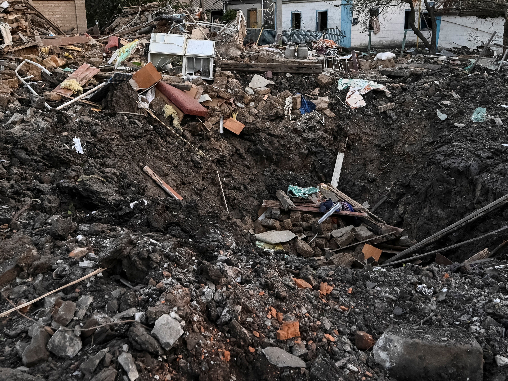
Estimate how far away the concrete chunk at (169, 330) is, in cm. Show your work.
Edge pixels: (178, 321), (160, 344)
True size ≈ 17.6 cm
Apparent size = sqrt((178 - 160)^2 + (344 - 321)^2) = 29 px
Focal length ≈ 430 px
Distance from the camera = focal length * true size / apparent size = 430 * 17.6 / 29 = 261.0 cm
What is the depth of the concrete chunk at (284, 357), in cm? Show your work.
Edge pixels: (264, 348), (304, 367)
True size ≈ 28.0 cm
Apparent size = sqrt((304 - 264)^2 + (367 - 348)^2) = 44 px
Distance from the camera = focal length * true size / apparent size = 430 * 28.0 / 44 = 273.6 cm
